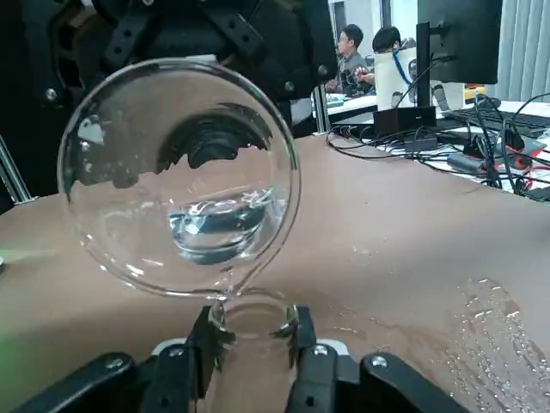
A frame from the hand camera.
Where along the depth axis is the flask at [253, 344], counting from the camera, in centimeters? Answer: It's about 13.1 centimeters away.
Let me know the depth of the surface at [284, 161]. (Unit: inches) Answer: The depth is 8.4 inches.
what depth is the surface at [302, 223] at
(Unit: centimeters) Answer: Depth: 60.9 centimeters.
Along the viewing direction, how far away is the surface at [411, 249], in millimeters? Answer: It's roughly 462 millimeters from the lens.
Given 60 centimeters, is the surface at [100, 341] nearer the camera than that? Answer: yes
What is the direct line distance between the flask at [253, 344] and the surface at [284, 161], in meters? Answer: Roughly 0.118 meters.
